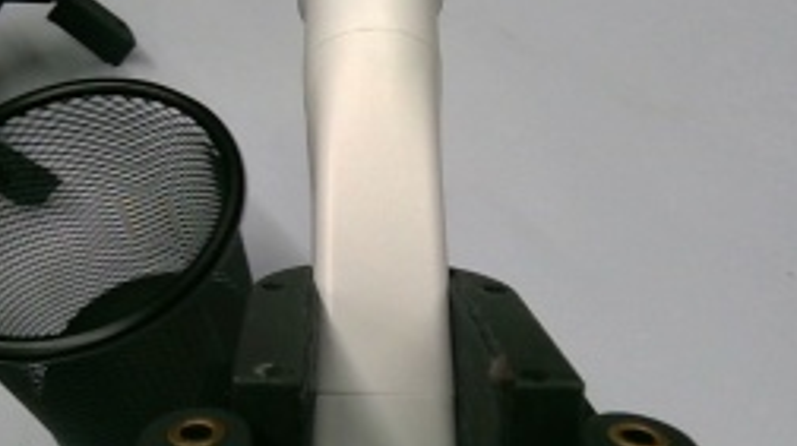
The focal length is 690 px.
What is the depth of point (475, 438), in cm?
8.1
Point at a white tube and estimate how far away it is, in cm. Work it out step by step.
Position in the image: (374, 210)
Endpoints: (313, 218), (443, 215)
Span in pixels = sqrt((443 - 313)**2 + (218 - 215)**2) = 130 px
True span ~ 2.0 cm
Distance from the camera = focal length * true span / span in pixels = 690 * 2.0 / 130 = 10.6 cm
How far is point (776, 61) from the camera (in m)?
0.325
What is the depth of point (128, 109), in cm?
20.0
